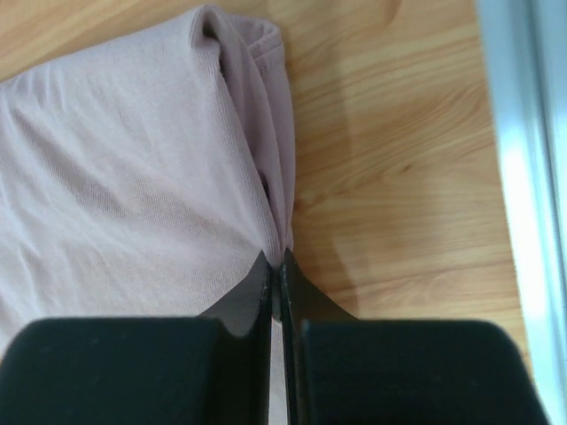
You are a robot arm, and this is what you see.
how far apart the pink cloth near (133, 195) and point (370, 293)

approximately 12.6 cm

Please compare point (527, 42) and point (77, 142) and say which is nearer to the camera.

point (527, 42)

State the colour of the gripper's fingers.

The gripper's fingers are black.

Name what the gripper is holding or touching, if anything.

A pale pink cloth

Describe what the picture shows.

A black gripper pinches the edge of a pale pinkish fabric item lying on a wooden surface, with a light-coloured strip along the right side.

